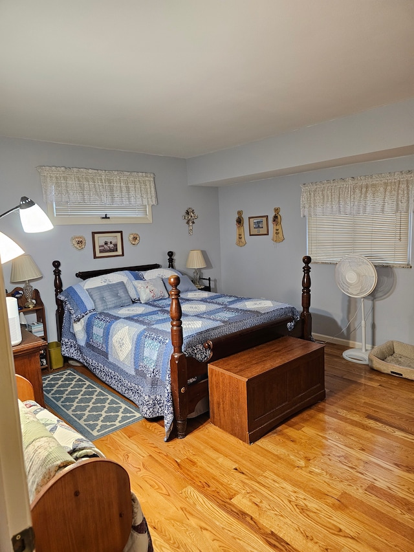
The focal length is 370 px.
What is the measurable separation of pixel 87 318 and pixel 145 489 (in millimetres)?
2054

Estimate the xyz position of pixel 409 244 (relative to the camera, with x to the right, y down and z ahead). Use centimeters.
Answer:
(212, -33, 393)

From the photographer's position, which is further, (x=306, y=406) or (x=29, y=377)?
(x=306, y=406)

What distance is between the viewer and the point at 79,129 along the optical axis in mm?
3621

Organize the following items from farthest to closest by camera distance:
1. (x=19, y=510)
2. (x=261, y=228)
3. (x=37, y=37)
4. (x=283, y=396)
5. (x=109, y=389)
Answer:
(x=261, y=228) → (x=109, y=389) → (x=283, y=396) → (x=37, y=37) → (x=19, y=510)

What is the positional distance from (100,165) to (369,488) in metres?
4.15

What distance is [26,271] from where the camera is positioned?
3.82 meters

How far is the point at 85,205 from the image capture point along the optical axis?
4.44 metres

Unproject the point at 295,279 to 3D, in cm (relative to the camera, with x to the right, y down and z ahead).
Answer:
(119, 5, 500)

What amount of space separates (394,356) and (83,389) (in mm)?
3204

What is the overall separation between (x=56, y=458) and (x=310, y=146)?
3.62 m

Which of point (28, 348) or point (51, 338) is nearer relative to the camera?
point (28, 348)

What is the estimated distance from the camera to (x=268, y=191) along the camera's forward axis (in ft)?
16.9

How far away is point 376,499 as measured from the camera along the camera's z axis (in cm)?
206

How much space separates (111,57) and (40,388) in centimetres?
207

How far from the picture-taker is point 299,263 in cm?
491

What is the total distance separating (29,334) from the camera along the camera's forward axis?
2637mm

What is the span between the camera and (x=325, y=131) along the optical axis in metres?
3.71

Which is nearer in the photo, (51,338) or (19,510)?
(19,510)

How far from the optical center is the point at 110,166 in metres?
4.62

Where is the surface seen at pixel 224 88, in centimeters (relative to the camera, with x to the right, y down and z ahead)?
(13, -135, 270)

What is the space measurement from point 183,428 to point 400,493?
4.65ft

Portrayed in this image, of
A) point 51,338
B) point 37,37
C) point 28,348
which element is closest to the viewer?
point 37,37
